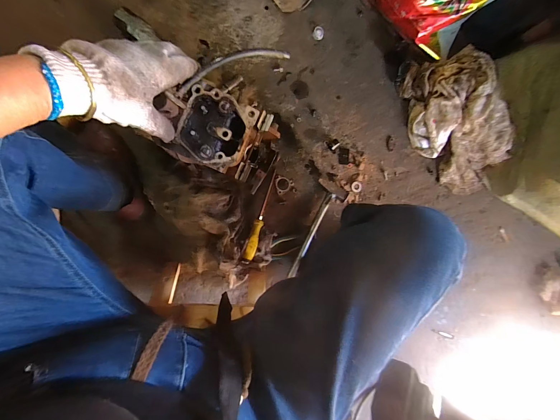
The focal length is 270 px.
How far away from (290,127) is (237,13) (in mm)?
341

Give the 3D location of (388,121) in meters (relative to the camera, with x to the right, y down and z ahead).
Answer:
(0.312, -0.256, 0.785)

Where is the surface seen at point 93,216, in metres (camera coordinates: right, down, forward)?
(-0.460, 0.015, 0.672)

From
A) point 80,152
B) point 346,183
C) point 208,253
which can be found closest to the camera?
point 80,152

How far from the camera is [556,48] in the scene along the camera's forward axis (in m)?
0.68

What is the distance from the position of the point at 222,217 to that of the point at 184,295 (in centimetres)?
22.1

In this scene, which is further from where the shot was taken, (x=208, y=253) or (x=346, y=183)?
(x=346, y=183)

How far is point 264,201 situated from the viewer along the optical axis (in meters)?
0.71

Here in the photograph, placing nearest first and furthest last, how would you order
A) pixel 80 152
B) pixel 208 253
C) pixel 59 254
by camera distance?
pixel 59 254 < pixel 80 152 < pixel 208 253

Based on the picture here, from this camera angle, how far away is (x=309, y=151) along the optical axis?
74.9 cm

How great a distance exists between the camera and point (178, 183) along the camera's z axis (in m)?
0.63

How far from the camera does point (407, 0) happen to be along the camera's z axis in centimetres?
66.7

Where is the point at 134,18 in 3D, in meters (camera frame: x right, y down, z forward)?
(-0.341, -0.448, 0.637)

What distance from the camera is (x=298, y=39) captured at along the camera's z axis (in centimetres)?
76.9

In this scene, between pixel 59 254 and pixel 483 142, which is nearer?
pixel 59 254

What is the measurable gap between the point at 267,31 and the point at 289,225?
1.758 ft

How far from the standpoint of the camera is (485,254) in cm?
78.9

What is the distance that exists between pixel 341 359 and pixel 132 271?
2.036 feet

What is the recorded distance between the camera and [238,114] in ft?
1.23

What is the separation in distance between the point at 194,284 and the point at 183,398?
45.9 centimetres

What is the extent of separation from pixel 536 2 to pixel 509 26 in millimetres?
126

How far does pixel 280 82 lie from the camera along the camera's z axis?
751 mm

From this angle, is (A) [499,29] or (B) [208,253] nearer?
(B) [208,253]
